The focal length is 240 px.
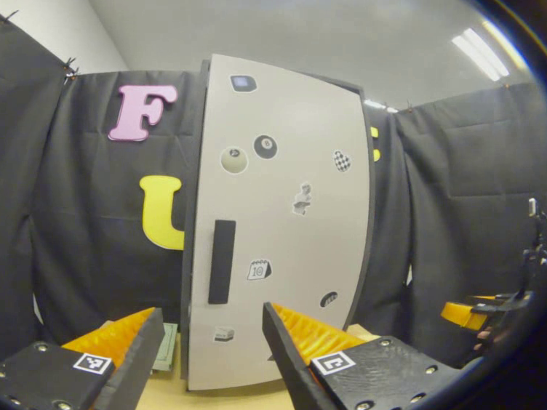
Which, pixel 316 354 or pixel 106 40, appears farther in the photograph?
pixel 106 40

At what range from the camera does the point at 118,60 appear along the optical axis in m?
1.697

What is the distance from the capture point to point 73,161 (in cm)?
71.7

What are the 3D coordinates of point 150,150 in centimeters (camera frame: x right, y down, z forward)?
(-51.4, -26.5, 86.2)

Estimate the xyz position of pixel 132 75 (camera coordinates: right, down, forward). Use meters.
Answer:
(-0.682, -0.778, 0.858)

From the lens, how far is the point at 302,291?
44.7 centimetres

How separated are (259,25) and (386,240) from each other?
233.2cm

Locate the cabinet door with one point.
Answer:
(276, 219)

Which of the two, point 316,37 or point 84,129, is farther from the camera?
point 316,37

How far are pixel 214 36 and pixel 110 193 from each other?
2.186 m

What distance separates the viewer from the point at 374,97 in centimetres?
270.7

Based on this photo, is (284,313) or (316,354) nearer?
(316,354)

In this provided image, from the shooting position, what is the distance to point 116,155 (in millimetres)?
803

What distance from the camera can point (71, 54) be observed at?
88.5 cm

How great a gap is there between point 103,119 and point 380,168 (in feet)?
5.039

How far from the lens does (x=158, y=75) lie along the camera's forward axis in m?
0.906

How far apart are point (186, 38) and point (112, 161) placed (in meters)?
2.051

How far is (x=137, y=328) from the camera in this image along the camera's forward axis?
0.096 meters
